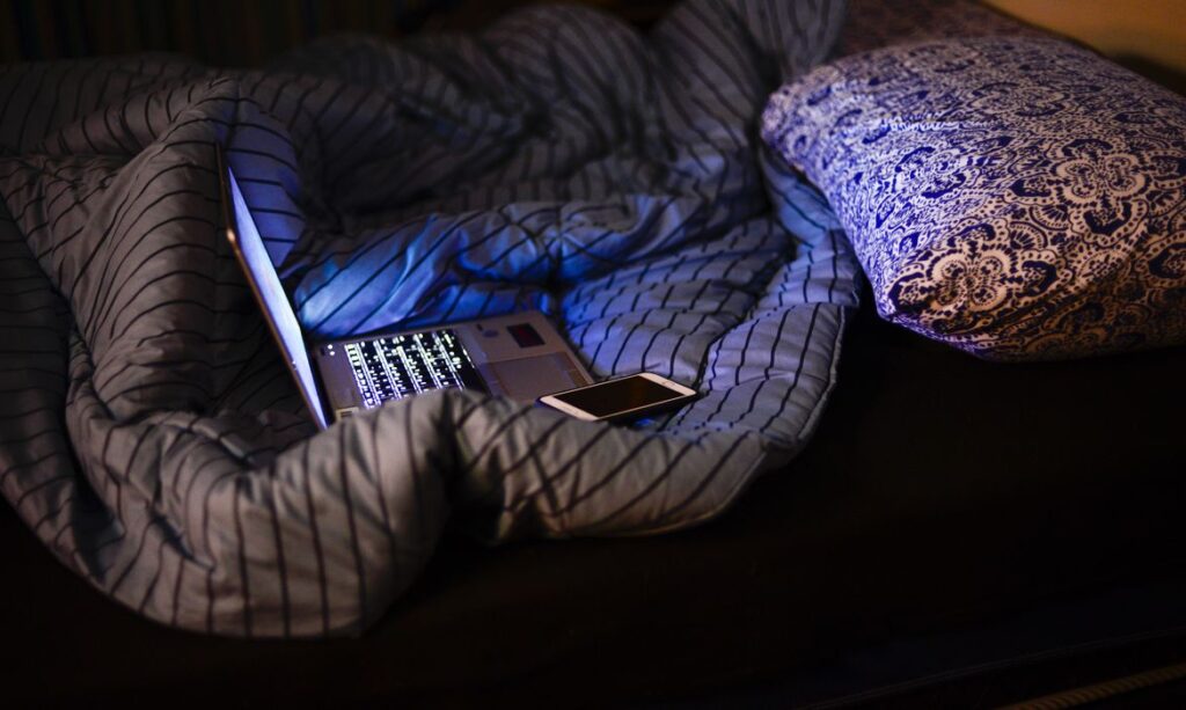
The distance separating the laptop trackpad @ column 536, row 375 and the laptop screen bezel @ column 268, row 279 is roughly 23.1cm.
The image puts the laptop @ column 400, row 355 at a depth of 120.9cm.
